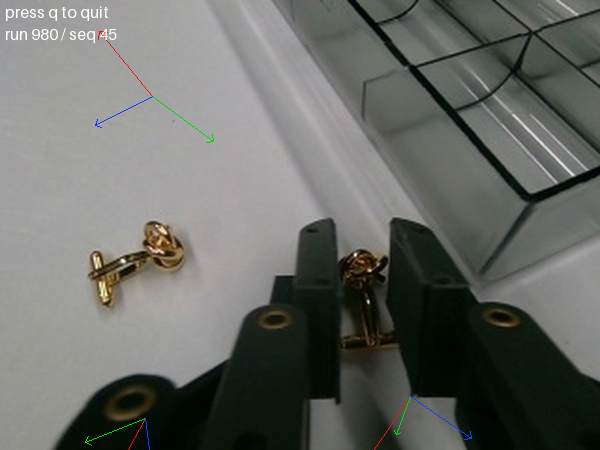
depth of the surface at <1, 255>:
12.5 cm
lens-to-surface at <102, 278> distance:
11.4 cm
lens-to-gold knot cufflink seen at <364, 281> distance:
9.1 cm
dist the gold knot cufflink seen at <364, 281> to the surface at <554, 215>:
4.1 cm
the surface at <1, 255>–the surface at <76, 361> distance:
4.4 cm
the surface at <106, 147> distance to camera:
14.6 cm
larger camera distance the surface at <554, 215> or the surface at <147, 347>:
The surface at <147, 347>
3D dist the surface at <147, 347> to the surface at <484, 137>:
12.2 cm
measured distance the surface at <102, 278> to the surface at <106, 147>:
5.4 cm
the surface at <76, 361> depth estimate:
10.7 cm
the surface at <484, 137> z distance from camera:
13.5 cm
